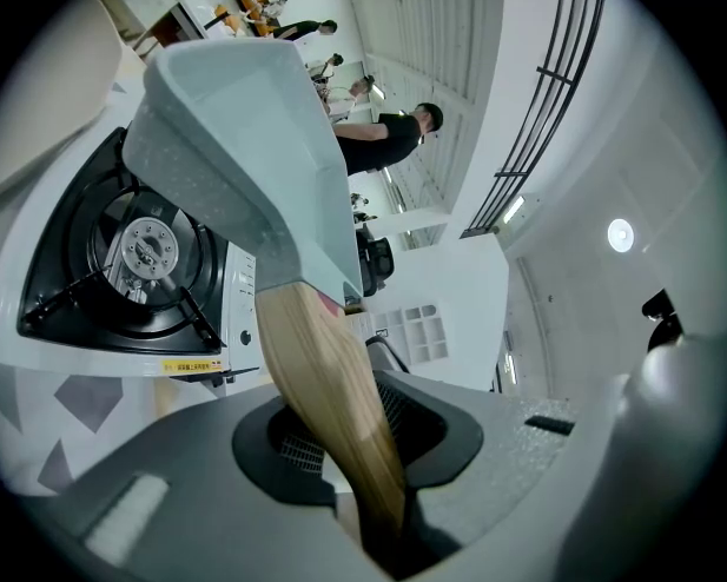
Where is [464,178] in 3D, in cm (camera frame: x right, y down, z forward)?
(123.1, -134.3, 177.4)

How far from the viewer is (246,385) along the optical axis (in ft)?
0.96

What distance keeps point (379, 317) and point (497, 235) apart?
3.56m

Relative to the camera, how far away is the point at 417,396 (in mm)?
73

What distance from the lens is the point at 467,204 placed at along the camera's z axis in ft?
7.35

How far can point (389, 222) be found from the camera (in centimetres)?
259.9

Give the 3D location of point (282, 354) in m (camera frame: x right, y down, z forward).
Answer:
(-0.034, 0.027, 0.069)

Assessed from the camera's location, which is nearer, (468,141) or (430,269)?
(468,141)

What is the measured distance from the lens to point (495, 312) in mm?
2806

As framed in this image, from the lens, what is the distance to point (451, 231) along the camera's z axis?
2.94m

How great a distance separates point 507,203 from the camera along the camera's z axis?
2528mm

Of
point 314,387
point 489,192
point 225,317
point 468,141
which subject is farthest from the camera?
point 489,192

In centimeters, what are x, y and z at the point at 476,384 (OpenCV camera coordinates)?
(190.2, 157.4, 254.0)

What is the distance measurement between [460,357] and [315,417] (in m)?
3.25

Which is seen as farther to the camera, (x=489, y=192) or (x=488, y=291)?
(x=488, y=291)

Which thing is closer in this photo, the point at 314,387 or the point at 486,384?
the point at 314,387

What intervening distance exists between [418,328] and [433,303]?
0.50 meters

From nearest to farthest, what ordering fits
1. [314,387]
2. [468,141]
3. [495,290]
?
[314,387] → [468,141] → [495,290]

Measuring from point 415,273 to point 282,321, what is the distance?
10.786ft

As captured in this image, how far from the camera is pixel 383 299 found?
3119 mm

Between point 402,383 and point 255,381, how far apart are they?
37.1 cm

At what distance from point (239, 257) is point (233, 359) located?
16.7 cm

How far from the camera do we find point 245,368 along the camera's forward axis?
0.23 meters
